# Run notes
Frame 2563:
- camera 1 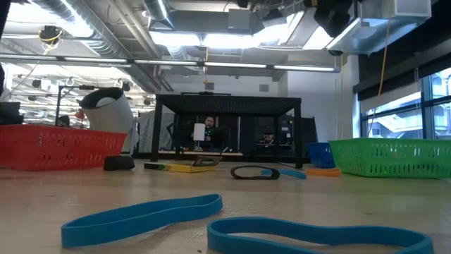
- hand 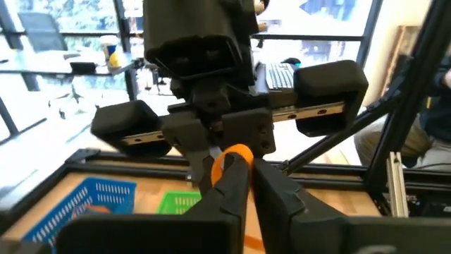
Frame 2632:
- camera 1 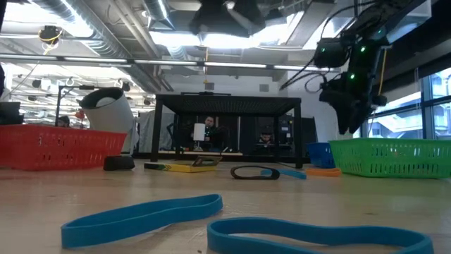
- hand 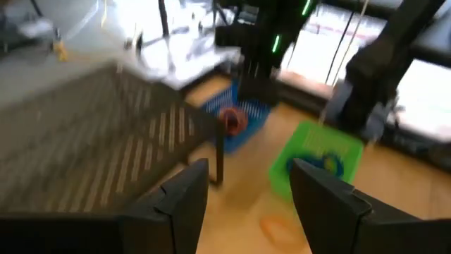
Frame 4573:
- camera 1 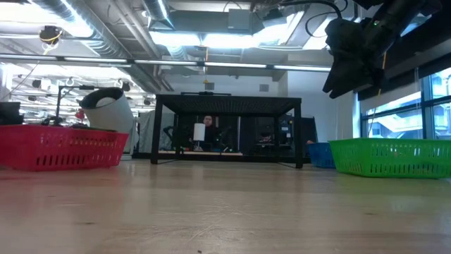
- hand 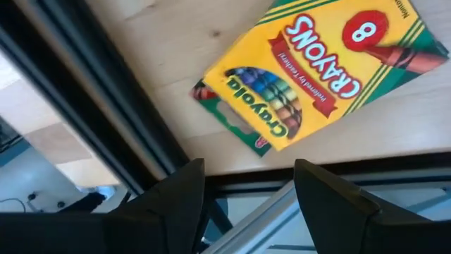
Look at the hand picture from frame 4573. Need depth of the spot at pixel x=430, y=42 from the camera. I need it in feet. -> 0.3 ft
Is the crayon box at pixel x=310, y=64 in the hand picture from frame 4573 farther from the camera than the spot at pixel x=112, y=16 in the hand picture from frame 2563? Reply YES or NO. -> NO
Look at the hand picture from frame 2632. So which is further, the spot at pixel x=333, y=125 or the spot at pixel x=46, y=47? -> The spot at pixel x=46, y=47
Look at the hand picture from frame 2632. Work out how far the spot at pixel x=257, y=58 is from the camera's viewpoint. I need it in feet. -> 1.1 ft
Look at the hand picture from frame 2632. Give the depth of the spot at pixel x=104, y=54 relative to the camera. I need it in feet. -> 7.9 ft
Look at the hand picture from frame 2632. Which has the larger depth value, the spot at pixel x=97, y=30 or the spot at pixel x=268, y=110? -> The spot at pixel x=97, y=30
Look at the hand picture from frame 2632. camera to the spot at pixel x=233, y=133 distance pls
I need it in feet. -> 1.5 ft
